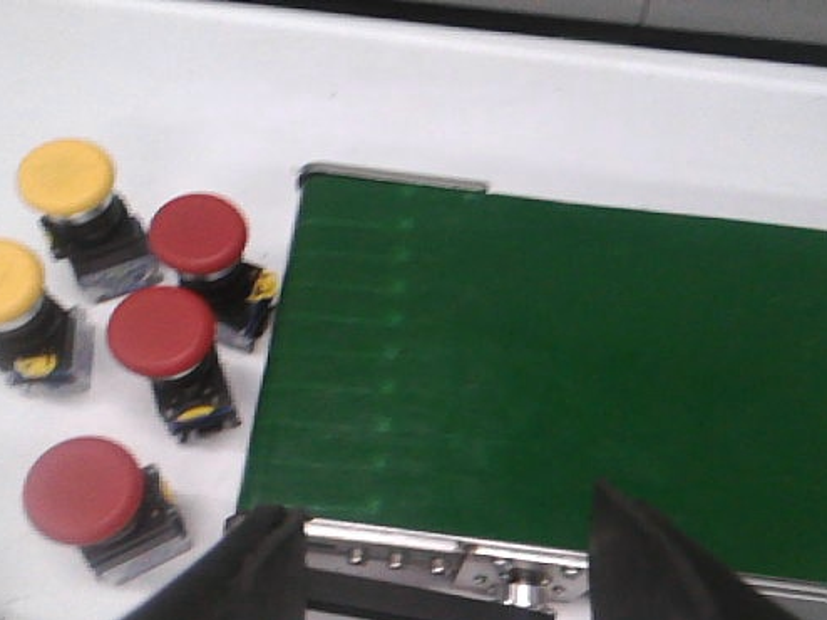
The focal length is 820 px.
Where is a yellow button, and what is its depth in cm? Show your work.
Location: (67, 175)
Endpoints: (19, 178), (113, 178)
Size in pixels = 113 − 19 = 94 px
Real size ≈ 3.6 cm
Distance = focal length × real size / size in pixels = 820 × 3.6 / 94 = 31.4 cm
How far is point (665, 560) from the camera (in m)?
0.10
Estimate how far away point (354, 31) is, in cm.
47.5
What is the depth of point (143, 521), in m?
0.31
